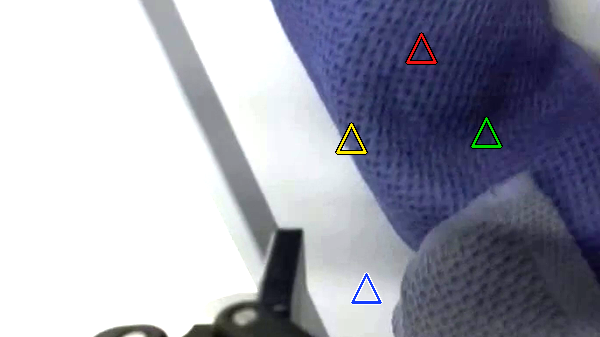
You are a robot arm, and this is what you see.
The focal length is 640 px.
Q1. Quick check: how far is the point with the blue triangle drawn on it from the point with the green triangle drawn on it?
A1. 5.8 inches

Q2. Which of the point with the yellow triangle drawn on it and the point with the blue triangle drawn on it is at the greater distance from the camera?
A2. The point with the blue triangle drawn on it

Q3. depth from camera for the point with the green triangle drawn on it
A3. 8.8 inches

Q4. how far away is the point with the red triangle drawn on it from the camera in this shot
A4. 8.3 inches

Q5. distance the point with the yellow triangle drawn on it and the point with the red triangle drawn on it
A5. 1.7 inches

